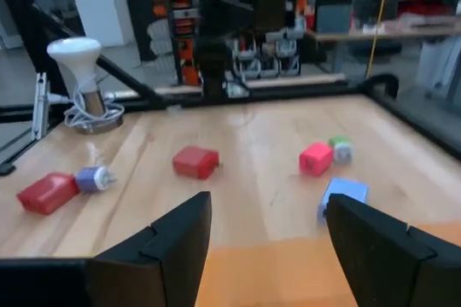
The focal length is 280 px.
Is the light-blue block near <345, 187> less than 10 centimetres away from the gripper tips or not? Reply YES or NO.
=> NO
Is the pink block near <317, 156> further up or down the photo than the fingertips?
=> up
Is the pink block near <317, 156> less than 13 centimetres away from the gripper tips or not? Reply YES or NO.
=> NO
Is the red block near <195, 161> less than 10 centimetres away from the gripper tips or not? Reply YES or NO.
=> NO
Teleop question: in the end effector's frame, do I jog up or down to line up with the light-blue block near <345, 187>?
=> down
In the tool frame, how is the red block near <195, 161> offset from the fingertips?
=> left by 7.8 centimetres, down by 9.1 centimetres, forward by 27.1 centimetres
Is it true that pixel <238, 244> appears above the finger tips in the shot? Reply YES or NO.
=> NO
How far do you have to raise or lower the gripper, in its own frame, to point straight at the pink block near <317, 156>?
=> down by 7.9 centimetres
